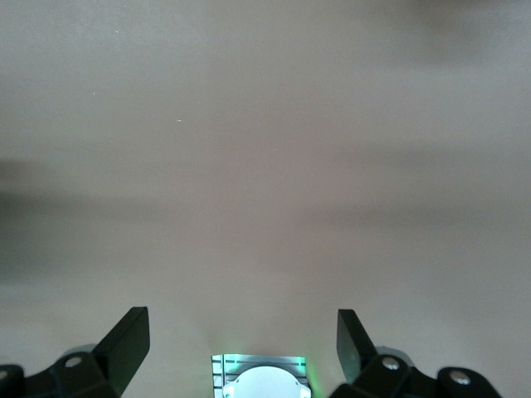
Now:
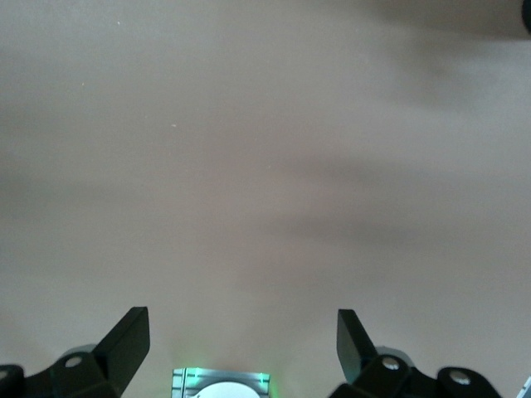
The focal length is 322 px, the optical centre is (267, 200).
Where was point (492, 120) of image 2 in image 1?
[509, 68]
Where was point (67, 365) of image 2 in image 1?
on the gripper
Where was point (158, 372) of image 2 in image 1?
[198, 360]
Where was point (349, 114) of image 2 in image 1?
[349, 84]
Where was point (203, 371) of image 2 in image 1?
[241, 357]
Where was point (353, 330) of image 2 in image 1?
on the gripper
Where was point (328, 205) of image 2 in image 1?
[340, 180]
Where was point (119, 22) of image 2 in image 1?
[117, 31]
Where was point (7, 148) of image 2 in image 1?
[40, 161]
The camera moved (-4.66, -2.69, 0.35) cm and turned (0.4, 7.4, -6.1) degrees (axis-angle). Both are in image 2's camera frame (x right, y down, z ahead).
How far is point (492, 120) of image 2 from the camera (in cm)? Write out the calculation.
Same point in image 1: (509, 68)
Lens distortion: small
Corrected for the turn = (509, 68) rotated by (-0.4, -7.4, 6.1) degrees = (460, 104)
Parallax in x = 460 - 492 = -32 px
Pixels from centre = 460 - 267 = 193 px
Depth = (focal length * move right - pixels from centre * move ahead) / parallax = (322 * (-4.66) - 193 * 0.35) / (-32) = (-1500.52 - 67.55) / (-32) = -1568.07 / (-32) = 49.0 cm
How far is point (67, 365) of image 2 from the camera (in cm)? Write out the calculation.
Same point in image 1: it moves with the camera, so can't triangulate
Depth ~ 10.6 cm
